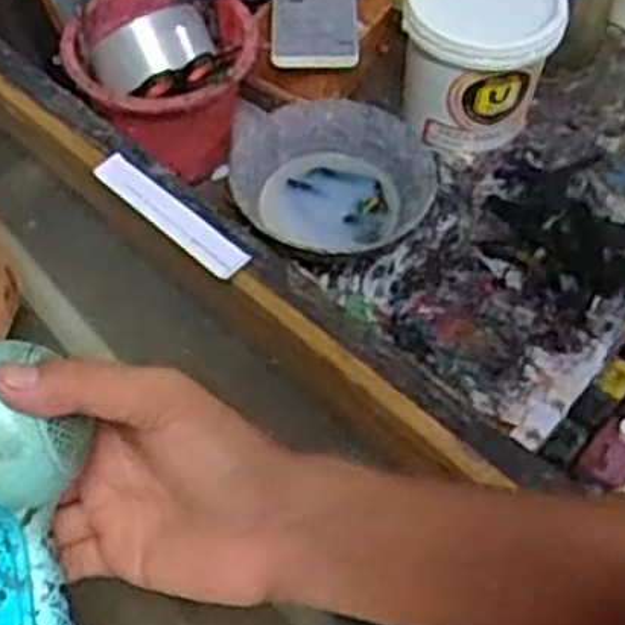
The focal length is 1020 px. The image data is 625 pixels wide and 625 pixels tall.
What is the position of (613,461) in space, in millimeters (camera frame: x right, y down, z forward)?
(383, 190, 1389)

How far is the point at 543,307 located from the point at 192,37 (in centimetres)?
33.8

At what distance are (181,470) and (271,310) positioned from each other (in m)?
0.244

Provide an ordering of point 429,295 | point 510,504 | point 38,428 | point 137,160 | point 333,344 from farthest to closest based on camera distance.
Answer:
point 429,295, point 137,160, point 333,344, point 510,504, point 38,428

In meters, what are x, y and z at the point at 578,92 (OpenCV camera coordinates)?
(0.234, -0.197, 0.932)

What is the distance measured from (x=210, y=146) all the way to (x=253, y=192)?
7.4cm

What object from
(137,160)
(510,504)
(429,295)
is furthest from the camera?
(429,295)

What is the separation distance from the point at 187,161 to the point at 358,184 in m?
0.146

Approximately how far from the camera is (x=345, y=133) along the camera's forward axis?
0.834 meters

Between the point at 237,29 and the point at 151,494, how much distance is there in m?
0.483

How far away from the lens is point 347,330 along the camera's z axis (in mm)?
610

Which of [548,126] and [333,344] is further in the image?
[548,126]

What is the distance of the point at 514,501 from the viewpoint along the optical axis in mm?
422

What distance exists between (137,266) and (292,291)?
0.188 meters

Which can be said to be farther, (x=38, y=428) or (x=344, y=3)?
(x=344, y=3)

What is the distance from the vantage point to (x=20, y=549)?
398 millimetres

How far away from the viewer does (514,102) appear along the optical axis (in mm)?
843

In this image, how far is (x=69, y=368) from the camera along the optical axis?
14.62 inches

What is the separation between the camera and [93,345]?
688 mm

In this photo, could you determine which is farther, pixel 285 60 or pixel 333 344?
pixel 285 60

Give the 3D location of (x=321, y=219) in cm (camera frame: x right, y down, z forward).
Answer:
(0.6, -7.4, 81.5)

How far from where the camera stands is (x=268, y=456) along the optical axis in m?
0.388

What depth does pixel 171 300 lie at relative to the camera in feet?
2.511
